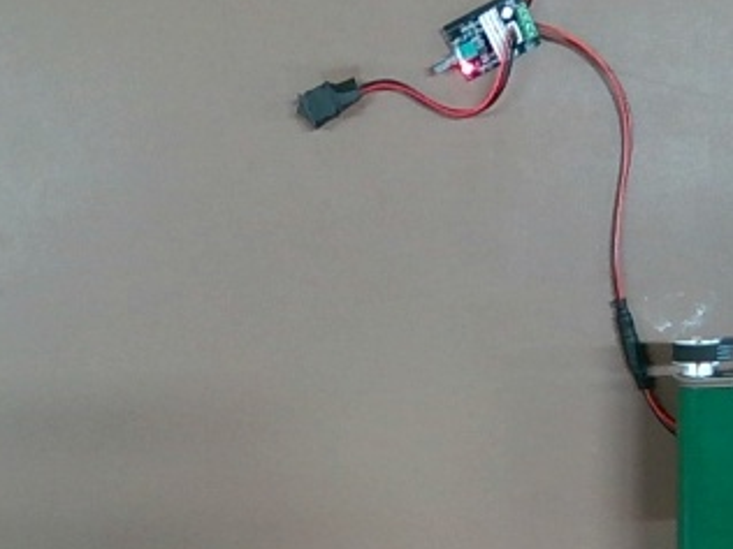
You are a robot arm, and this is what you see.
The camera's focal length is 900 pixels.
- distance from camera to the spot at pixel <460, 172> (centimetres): 56.6
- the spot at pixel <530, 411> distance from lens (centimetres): 57.0
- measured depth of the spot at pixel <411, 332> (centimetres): 57.2
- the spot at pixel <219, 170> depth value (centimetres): 57.4
